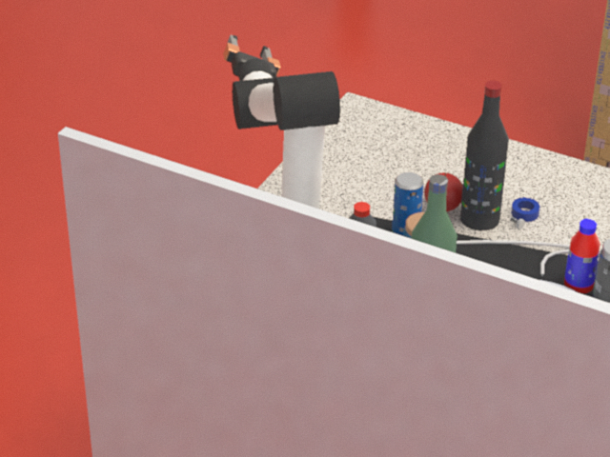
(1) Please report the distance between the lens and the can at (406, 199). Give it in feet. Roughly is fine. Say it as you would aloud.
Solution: nine feet
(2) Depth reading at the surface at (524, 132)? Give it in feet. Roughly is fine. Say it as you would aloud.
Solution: fourteen feet
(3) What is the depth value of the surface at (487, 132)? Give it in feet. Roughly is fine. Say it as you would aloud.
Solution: nine feet
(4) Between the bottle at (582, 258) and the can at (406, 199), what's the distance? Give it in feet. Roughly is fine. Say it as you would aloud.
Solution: one foot
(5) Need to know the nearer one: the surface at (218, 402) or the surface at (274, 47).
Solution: the surface at (218, 402)
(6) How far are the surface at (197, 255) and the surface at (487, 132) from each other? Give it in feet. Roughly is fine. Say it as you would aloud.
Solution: two feet
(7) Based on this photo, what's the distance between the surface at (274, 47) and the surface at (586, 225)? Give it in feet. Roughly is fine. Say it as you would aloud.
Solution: seven feet
